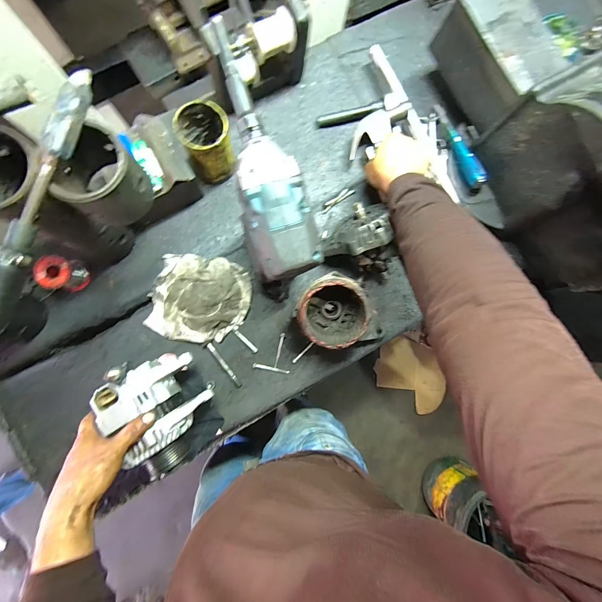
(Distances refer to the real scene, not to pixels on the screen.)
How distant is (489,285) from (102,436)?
0.503 meters

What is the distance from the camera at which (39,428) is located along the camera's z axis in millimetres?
484

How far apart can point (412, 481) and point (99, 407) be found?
1.256 m

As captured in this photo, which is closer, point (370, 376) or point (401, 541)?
point (401, 541)

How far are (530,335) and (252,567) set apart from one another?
12.11 inches

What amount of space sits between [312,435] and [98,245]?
0.495m

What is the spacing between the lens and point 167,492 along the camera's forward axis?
114.7 cm

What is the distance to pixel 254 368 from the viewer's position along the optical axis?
0.540m

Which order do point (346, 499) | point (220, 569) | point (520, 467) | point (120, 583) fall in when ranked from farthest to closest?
point (120, 583), point (346, 499), point (220, 569), point (520, 467)

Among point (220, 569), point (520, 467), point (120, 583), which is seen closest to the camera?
point (520, 467)

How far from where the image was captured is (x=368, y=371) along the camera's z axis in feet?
4.281

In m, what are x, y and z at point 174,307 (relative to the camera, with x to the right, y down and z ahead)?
(-0.223, 0.011, 0.519)

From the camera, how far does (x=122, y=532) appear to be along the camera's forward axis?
3.437 ft

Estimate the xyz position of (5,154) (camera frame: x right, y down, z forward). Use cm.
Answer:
(-34.4, -17.1, 34.2)

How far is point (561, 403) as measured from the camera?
193 mm

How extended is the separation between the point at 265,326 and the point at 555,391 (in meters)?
0.416

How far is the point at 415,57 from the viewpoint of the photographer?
562mm

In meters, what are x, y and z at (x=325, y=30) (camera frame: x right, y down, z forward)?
(0.057, -0.619, 0.674)

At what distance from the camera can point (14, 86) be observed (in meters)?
0.286

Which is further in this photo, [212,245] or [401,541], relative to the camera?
[212,245]

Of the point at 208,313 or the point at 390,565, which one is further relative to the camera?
the point at 208,313

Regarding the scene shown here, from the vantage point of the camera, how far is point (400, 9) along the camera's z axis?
1.896ft

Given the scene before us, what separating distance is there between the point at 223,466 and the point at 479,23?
99.4 cm
